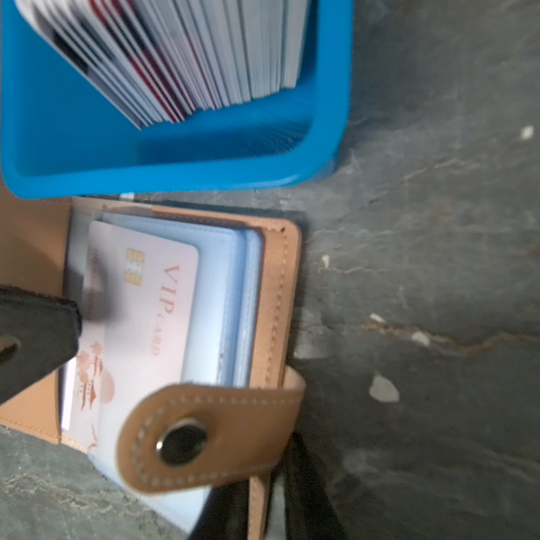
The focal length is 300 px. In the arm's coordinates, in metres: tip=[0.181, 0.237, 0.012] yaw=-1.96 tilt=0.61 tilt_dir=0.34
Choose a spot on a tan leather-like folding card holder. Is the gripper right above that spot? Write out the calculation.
Tan leather-like folding card holder: at (14, 244)
Going straight down, the gripper lands at: (272, 446)
Gap right in the picture ≈ -0.119 m
Gap up in the picture ≈ 0.060 m
Picture right, in the arm's axes = (cos(yaw), sin(yaw)) = (cos(-1.96), sin(-1.96)) = (-0.379, -0.925)
Picture up, in the arm's axes = (-sin(yaw), cos(yaw)) = (0.925, -0.379)
Move = gap right × picture right + gap up × picture up = -0.119 × (-0.379, -0.925) + 0.060 × (0.925, -0.379) = (0.101, 0.087) m
New position = tip + move = (0.181, 0.237) + (0.101, 0.087) = (0.282, 0.324) m
Length of the move = √(0.101² + 0.087²) = 0.133 m
Lined up (within 0.02 m)? 0.133 ≥ 0.02, so no
